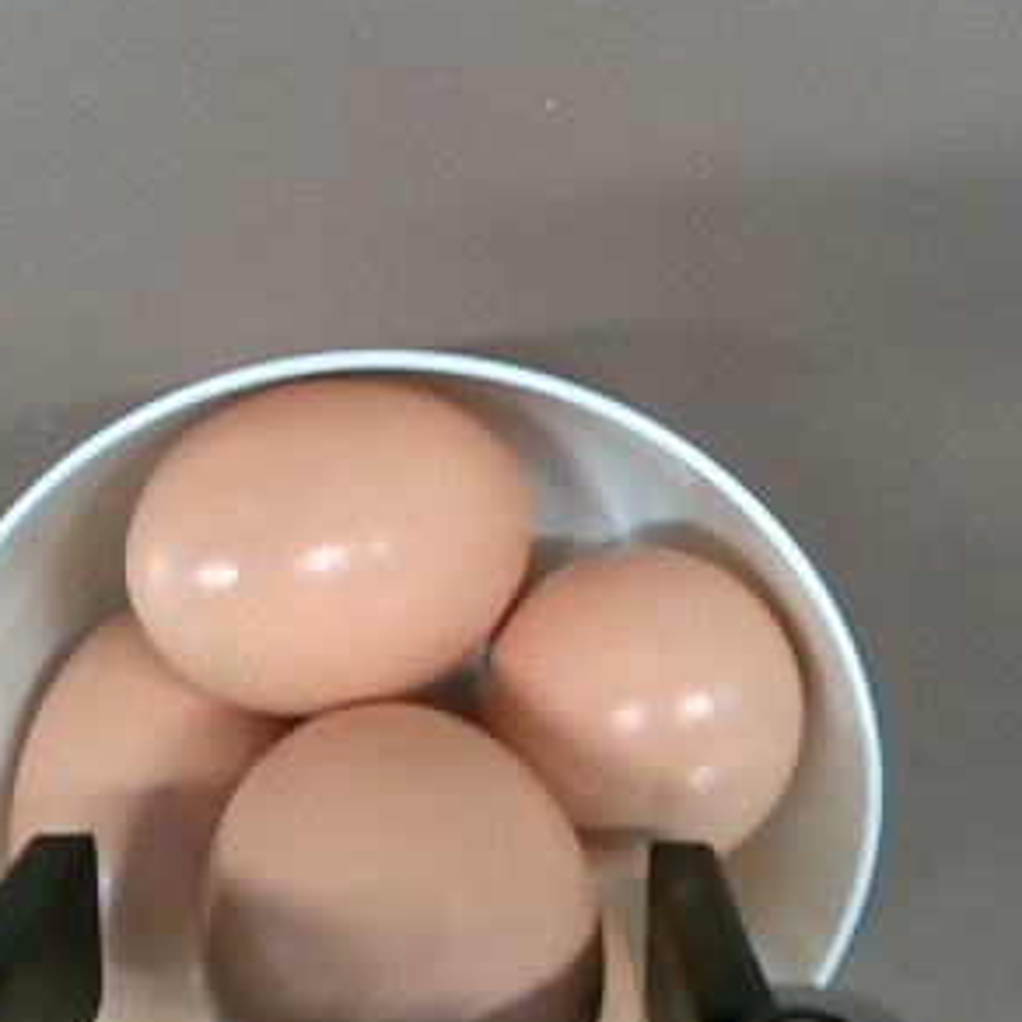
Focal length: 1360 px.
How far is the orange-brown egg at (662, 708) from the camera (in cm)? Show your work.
True size ≈ 3.9 cm
Edges: (551, 578), (758, 820)
Size in the image = √((758 − 551)² + (820 − 578)²) = 318 px
Distance = focal length × true size ÷ size in the image = 1360 × 3.9 ÷ 318 = 16.7 cm
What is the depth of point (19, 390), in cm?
19.8
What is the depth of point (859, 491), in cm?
20.2
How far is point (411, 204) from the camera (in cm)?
19.1
